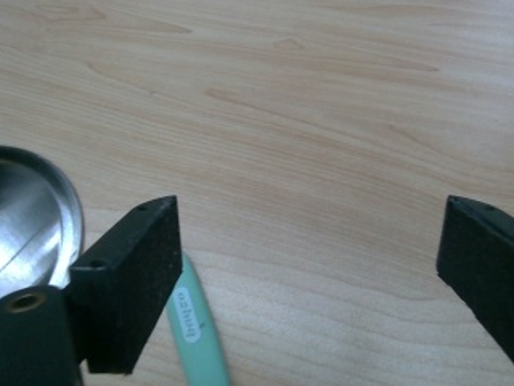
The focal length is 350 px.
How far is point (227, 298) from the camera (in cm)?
16.1
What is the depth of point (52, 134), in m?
0.21
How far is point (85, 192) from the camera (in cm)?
18.9
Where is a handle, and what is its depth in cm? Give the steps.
Position in the image: (195, 327)
Edge pixels: (172, 328), (212, 316)
Apparent size = √((212 − 172)² + (328 − 316)²) = 42 px
Actual size ≈ 1.8 cm
Depth = focal length × actual size ÷ apparent size = 350 × 1.8 ÷ 42 = 15.0 cm
